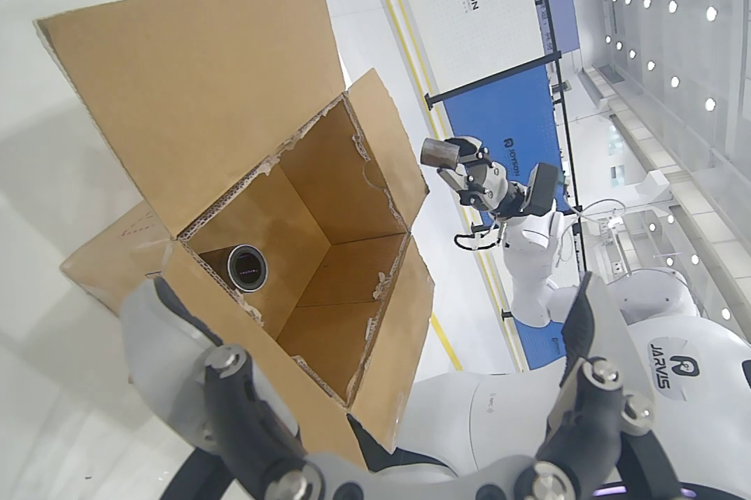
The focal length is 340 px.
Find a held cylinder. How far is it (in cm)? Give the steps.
Location: (440, 151)
Edge pixels: (420, 150), (458, 158)
Apparent span = sqrt((458 - 420)**2 + (158 - 150)**2) = 39 px
Physical span ~ 5.7 cm
Distance = focal length * physical span / apparent span = 340 * 5.7 / 39 = 49.7 cm
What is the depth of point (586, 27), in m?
6.183
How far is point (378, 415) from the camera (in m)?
0.385
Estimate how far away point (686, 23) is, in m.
4.749
